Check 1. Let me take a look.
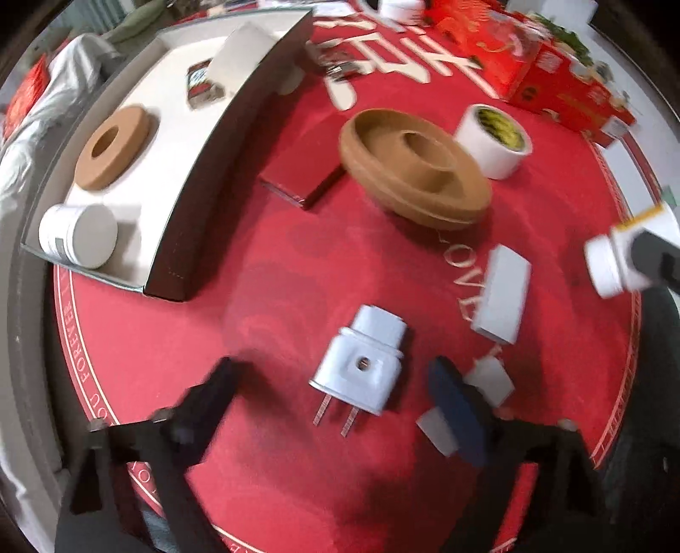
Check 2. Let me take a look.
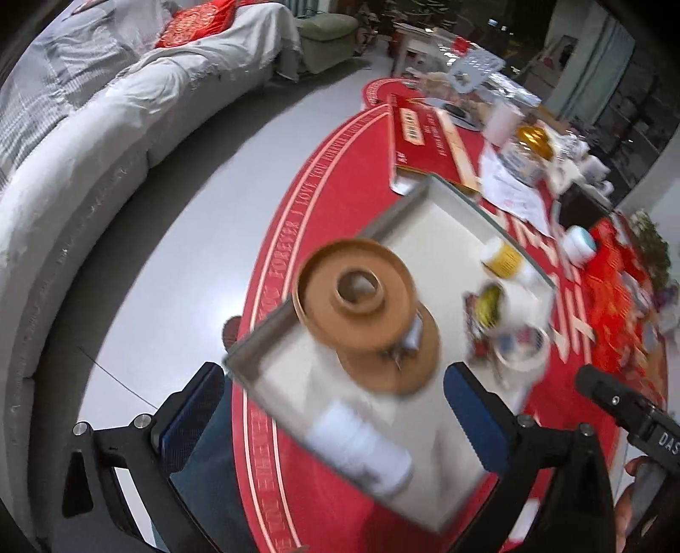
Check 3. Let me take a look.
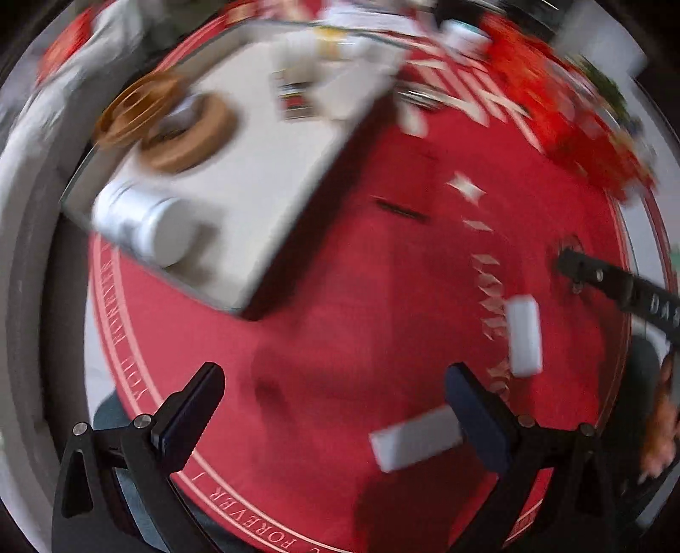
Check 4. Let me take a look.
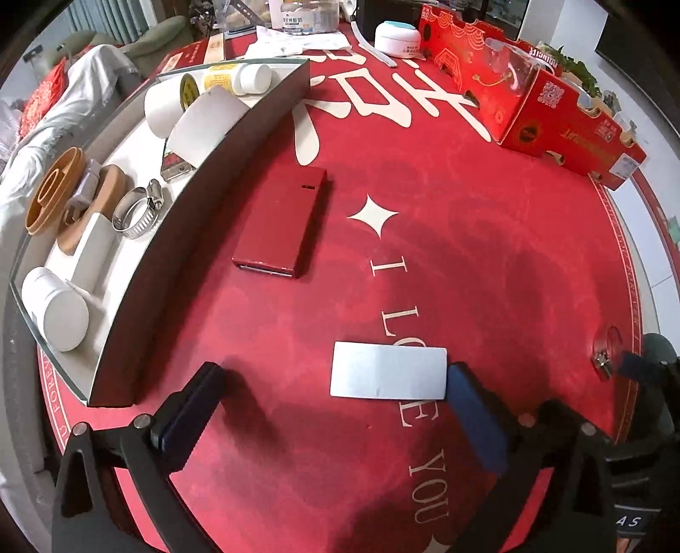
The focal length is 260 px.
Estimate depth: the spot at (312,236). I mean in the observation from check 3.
0.161 meters
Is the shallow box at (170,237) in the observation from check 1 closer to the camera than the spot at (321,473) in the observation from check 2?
yes
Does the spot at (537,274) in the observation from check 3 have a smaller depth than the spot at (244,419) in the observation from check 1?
no
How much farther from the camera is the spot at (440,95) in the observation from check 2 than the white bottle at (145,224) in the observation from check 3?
0.448 meters
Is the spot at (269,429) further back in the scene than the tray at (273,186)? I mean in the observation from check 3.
no
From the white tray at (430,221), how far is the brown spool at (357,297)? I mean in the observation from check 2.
0.155 meters
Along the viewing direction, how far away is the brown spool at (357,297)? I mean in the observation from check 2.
0.179 meters
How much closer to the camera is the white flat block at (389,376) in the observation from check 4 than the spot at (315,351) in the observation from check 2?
0.090 meters
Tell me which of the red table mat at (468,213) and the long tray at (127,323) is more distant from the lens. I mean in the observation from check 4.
the red table mat
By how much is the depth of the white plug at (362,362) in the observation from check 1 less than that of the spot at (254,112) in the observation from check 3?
0.068 meters
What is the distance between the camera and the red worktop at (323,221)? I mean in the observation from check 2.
0.260 meters
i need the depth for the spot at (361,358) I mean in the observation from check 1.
0.100 meters
